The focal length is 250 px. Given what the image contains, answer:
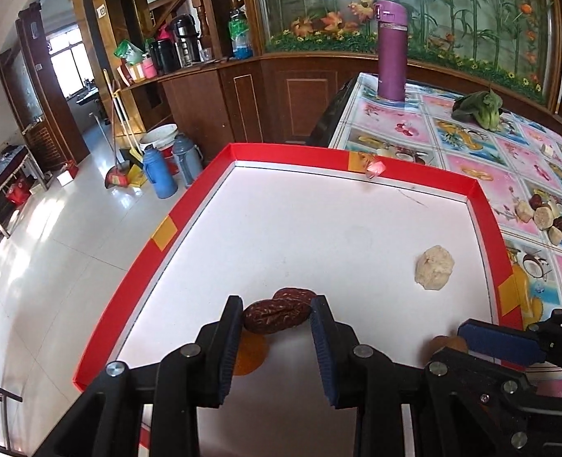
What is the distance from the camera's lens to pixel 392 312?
14.2 centimetres

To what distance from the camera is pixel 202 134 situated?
4.816ft

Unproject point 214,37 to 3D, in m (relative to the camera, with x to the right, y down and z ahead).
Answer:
(-0.362, -1.084, 1.097)

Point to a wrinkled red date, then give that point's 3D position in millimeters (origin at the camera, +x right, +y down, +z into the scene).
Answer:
(274, 319), at (-3, 41, 111)

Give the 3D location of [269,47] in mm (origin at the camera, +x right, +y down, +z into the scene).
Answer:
(-56, -1009, 1153)

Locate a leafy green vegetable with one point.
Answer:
(480, 108)

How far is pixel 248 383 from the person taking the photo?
0.121 metres

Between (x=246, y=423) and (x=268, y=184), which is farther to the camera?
(x=268, y=184)

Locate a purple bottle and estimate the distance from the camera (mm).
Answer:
(392, 50), 374 mm

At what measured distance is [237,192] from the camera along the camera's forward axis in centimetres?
23.8

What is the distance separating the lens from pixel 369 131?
0.326 metres

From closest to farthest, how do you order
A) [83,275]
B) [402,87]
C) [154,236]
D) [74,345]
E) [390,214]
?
[154,236] < [390,214] < [402,87] < [74,345] < [83,275]

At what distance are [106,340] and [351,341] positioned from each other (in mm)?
152

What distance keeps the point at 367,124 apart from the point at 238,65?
3.736 ft

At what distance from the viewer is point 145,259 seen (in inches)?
6.50

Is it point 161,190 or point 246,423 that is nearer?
point 246,423

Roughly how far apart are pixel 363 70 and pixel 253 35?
0.605 m

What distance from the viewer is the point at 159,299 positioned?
0.165 m

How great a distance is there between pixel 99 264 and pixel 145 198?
0.572m

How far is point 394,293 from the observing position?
0.151m
